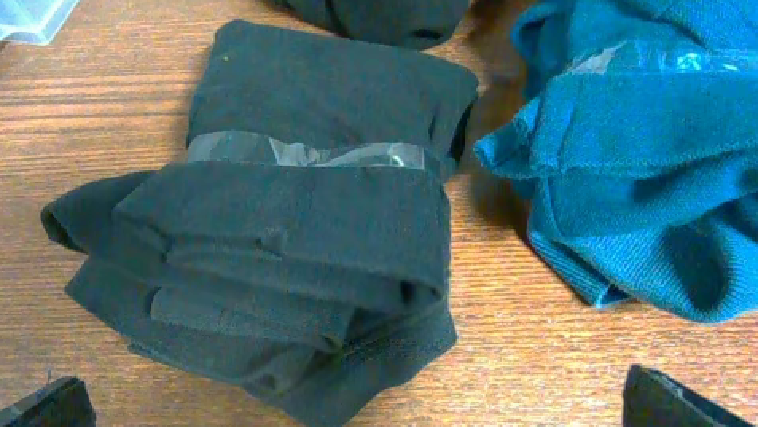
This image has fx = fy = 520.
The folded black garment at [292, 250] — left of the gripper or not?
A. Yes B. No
A
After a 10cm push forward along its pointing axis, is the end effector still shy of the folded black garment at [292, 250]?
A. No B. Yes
A
